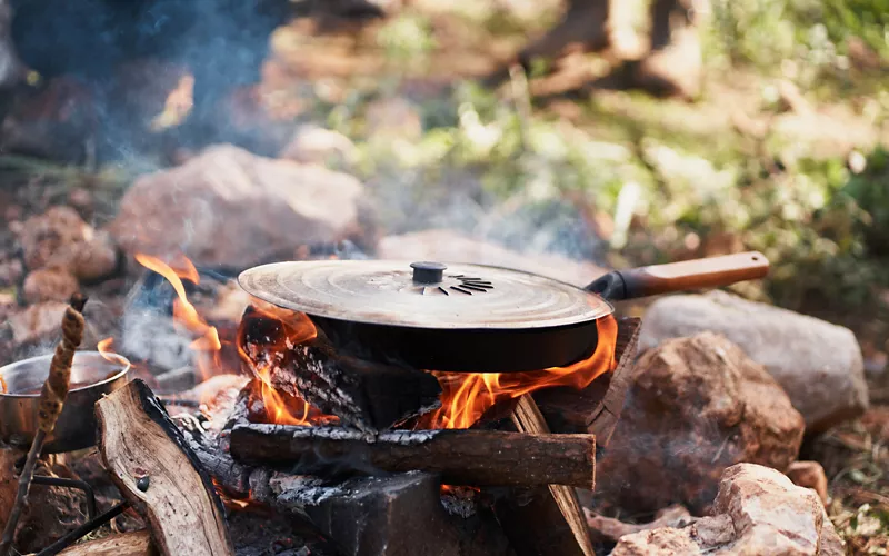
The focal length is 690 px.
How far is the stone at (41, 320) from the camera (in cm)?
355.1
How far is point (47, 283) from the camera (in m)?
4.21
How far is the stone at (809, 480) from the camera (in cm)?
305.5
